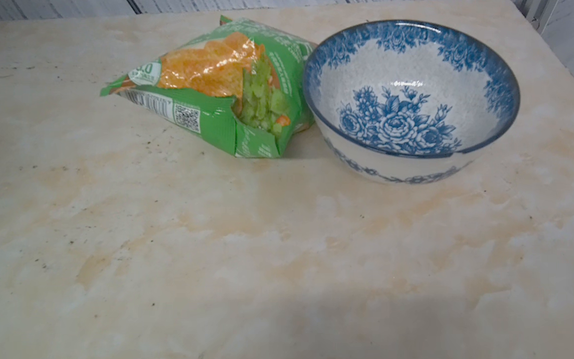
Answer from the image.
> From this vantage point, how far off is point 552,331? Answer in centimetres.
14.3 cm.
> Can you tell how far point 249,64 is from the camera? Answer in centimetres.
20.0 cm.
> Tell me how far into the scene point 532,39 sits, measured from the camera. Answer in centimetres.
29.1 cm.
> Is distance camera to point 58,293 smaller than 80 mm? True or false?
False.
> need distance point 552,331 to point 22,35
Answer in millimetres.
471 mm.
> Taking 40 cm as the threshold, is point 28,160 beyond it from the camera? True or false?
False.
